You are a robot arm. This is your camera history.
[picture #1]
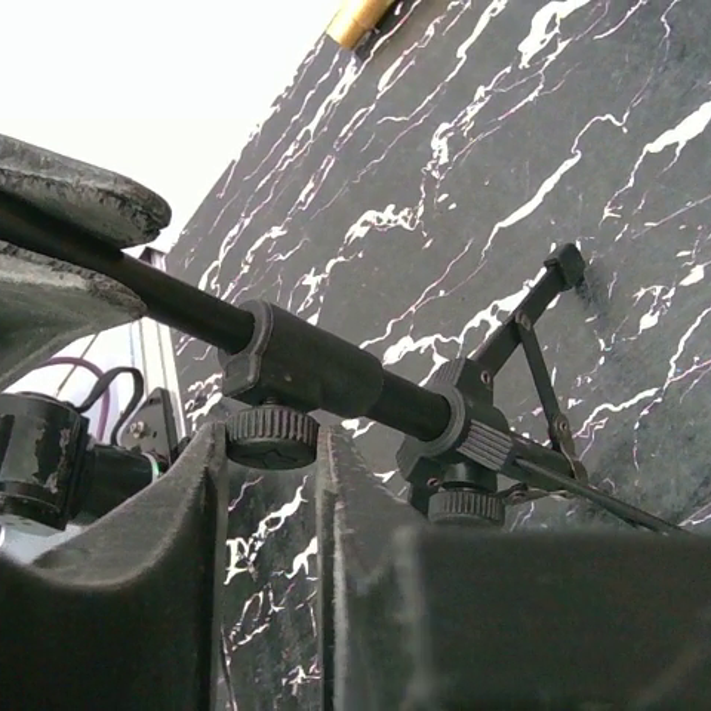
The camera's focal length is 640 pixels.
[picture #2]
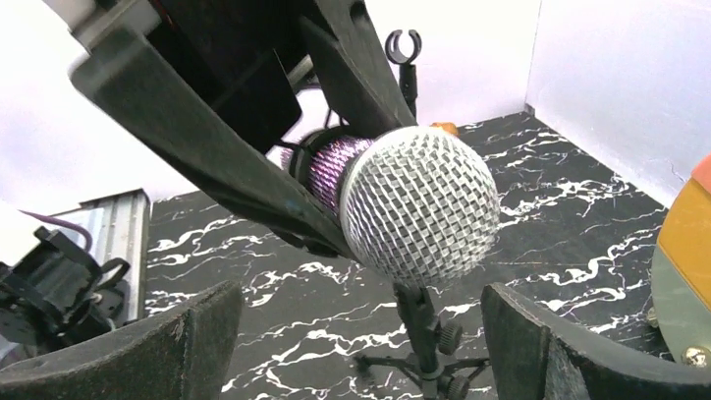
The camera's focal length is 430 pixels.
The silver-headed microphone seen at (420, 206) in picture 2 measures 1.9 inches across.
